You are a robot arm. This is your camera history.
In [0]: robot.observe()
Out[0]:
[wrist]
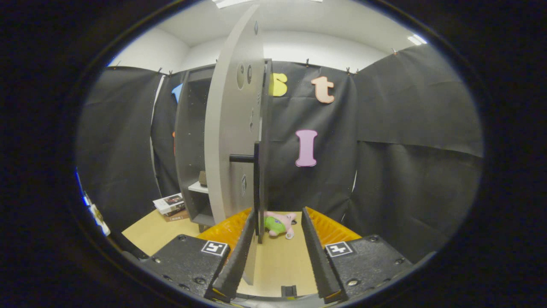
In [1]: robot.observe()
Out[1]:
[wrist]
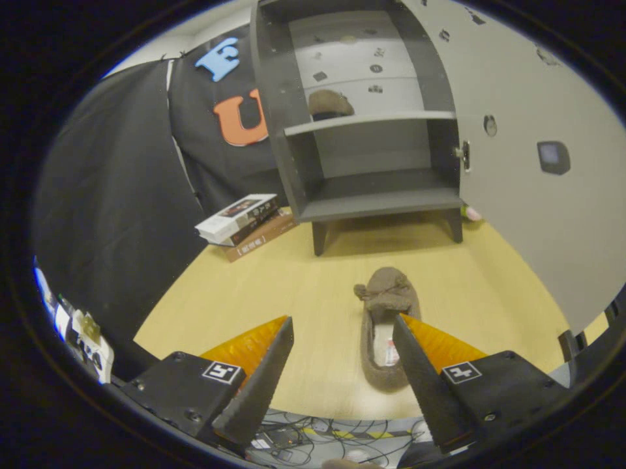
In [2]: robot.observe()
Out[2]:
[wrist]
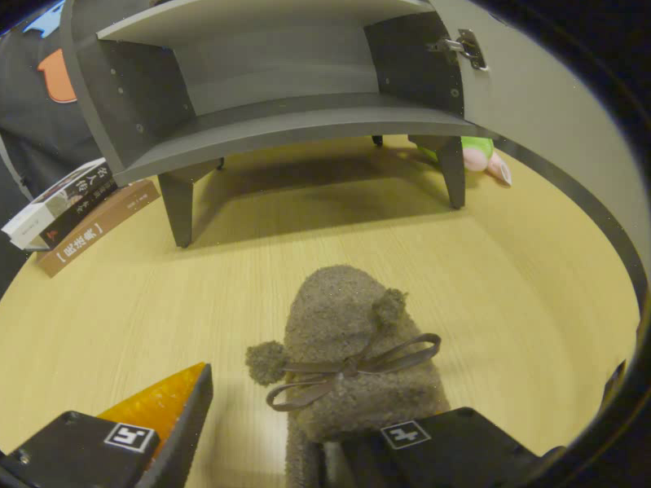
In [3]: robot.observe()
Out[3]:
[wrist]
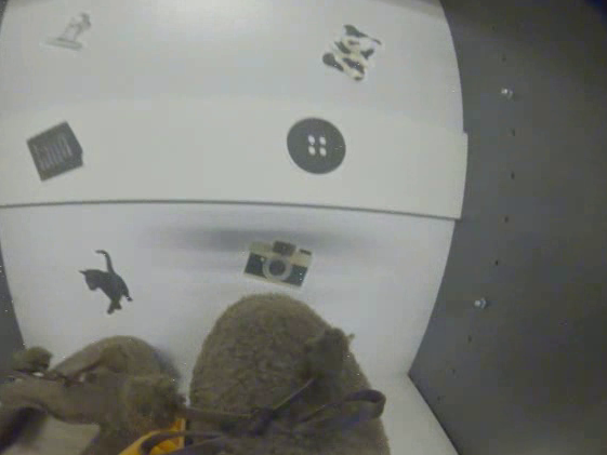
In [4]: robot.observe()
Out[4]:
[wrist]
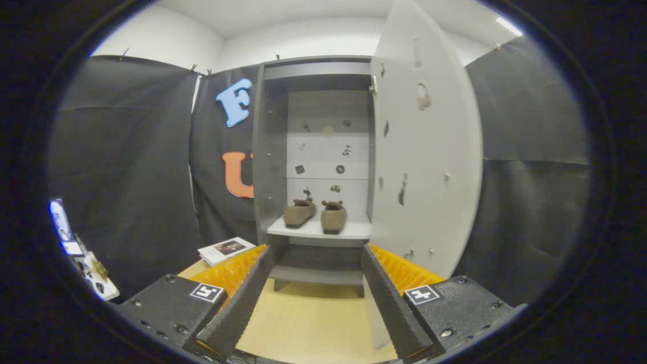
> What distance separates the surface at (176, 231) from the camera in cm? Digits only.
86.3
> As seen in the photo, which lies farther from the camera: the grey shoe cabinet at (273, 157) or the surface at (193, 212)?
surface at (193, 212)
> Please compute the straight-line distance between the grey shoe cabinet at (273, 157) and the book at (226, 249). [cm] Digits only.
57.1
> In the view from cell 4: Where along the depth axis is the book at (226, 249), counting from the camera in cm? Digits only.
76.3
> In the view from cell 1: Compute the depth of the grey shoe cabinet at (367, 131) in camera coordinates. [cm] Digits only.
55.6
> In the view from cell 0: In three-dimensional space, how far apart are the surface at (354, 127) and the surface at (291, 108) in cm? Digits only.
51.6
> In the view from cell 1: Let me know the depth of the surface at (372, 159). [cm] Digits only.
60.2
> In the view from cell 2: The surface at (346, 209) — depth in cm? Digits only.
33.4
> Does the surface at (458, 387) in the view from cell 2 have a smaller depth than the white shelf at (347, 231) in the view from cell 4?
yes
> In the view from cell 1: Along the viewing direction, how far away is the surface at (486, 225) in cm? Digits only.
43.8
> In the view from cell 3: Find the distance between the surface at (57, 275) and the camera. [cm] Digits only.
21.2
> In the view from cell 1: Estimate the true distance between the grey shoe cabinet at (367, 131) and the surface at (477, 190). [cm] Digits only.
40.8
